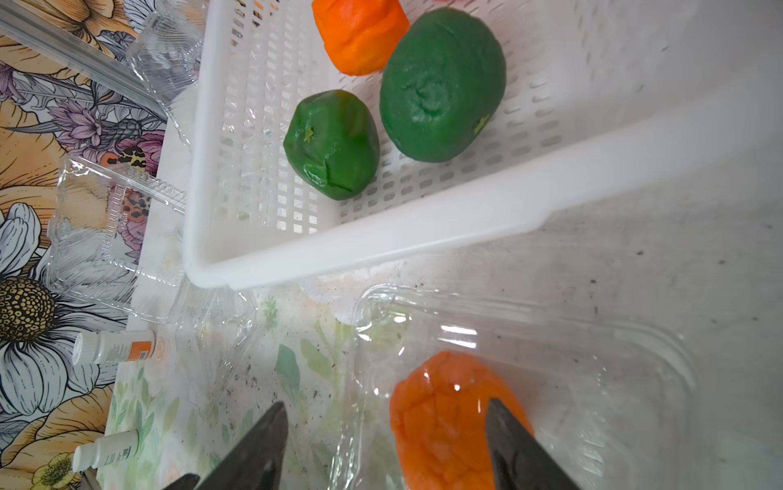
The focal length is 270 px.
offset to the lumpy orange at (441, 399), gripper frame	28 mm right, 34 mm down, 31 mm forward
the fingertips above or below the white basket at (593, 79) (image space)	below
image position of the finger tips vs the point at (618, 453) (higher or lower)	higher
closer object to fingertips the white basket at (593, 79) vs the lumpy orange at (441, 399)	the lumpy orange
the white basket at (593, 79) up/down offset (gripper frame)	102 mm up
